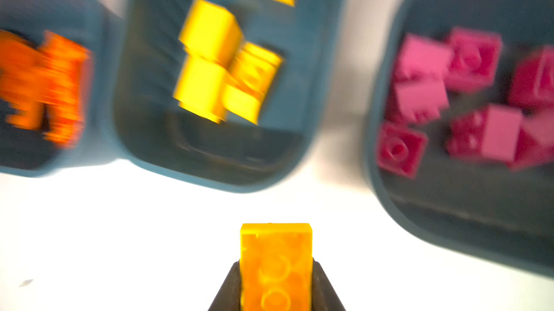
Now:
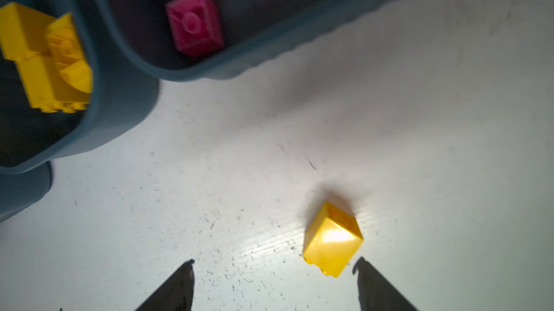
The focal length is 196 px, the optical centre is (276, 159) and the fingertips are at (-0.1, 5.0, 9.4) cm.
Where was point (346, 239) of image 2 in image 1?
out of view
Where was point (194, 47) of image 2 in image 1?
[387, 169]
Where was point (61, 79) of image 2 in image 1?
[222, 94]
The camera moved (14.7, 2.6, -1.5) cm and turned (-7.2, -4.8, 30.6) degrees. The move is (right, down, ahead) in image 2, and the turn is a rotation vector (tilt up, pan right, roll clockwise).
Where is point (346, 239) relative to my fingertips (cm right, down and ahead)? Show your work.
In image 1: out of view, so can't triangulate
Estimated depth ≈ 14.5 cm
Right of the camera ≈ 5.2 cm
Down from the camera ≈ 5.6 cm
Offset = (right, down, depth) − fingertips = (5.2, 5.6, 14.5) − (-0.1, 5.0, 9.4) = (5.3, 0.6, 5.1) cm
Between the fingers? no
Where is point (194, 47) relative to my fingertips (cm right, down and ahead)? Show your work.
In image 1: (387, 169)
Lens distortion: small
With the camera's turn undone = (387, 169) rotated by (7.2, 4.8, -30.6) degrees = (394, 79)
Parallax in x = 394 − 194 = 200 px
Pixels from centre = 394 − 276 = 118 px
Depth = (focal length × move right − pixels from centre × move ahead) ÷ parallax = (196 × 14.7 − 118 × (-1.5)) ÷ 200 = (2881.2 − (-177)) ÷ 200 = 3058.2 ÷ 200 = 15.3 cm
Right of the camera ≈ -6.5 cm
Down from the camera ≈ -8.3 cm
Offset = (right, down, depth) − fingertips = (-6.5, -8.3, 15.3) − (-0.1, 5.0, 9.4) = (-6.4, -13.3, 5.9) cm
Between the fingers? no
